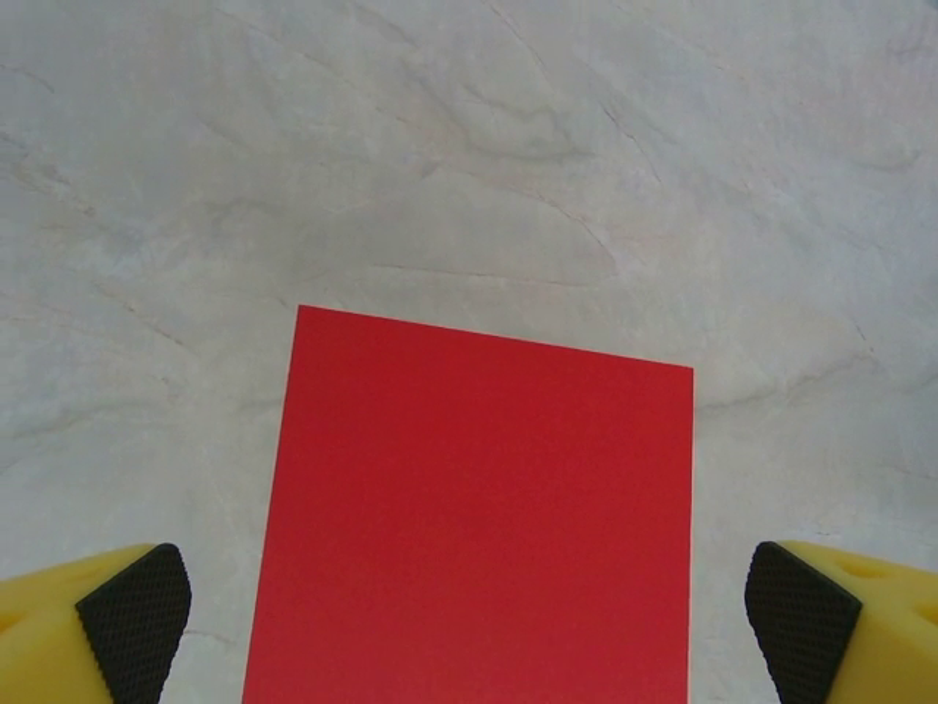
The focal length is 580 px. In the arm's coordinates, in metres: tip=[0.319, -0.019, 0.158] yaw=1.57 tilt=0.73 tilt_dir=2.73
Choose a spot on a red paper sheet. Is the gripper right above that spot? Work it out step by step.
Red paper sheet: at (479, 521)
Where the gripper would land: (343, 514)
Error right in the image ≈ 0.056 m
Error up in the image ≈ -0.004 m
Image right, in the arm's axes = (cos(yaw), sin(yaw)) = (cos(1.57), sin(1.57)) = (0.001, 1.000)
Image up, in the arm's axes = (-sin(yaw), cos(yaw)) = (-1.000, 0.001)
Move = error right × image right + error up × image up = 0.056 × (0.001, 1.000) + (-0.004) × (-1.000, 0.001) = (0.004, 0.056) m
Goal = tip + move = (0.319, -0.019) + (0.004, 0.056) = (0.323, 0.037) m
Distance to move = √(0.004² + 0.056²) = 0.056 m
Lined up (within 0.02 m)? 0.056 ≥ 0.02, so no
